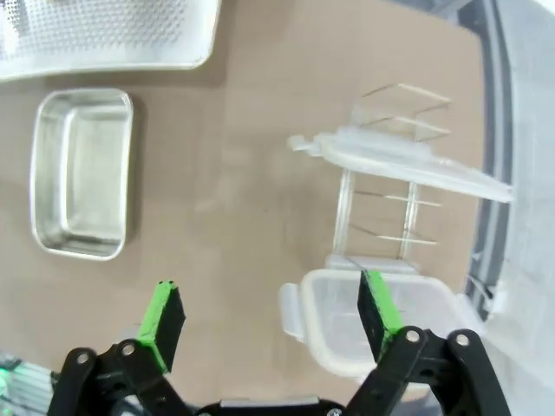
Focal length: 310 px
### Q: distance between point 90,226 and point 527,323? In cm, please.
164.5

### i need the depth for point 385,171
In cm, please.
21.9

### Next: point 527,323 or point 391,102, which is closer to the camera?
point 391,102

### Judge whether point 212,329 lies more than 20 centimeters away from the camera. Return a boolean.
True

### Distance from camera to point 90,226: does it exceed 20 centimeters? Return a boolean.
True

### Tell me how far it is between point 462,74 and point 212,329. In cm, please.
49.4

